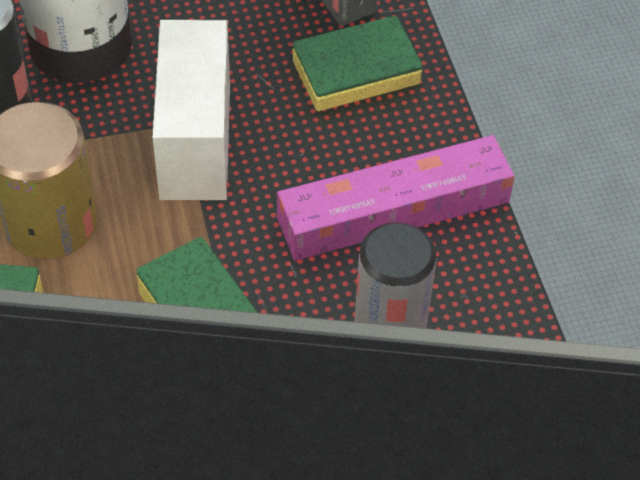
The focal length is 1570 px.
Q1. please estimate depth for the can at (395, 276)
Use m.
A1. Depth: 1.07 m.

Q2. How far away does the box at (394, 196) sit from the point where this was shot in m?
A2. Roughly 1.22 m.

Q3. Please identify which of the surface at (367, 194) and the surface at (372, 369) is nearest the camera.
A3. The surface at (372, 369) is closest.

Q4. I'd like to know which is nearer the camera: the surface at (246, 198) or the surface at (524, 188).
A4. It's the surface at (246, 198).

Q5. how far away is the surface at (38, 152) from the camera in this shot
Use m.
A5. Depth: 1.15 m.

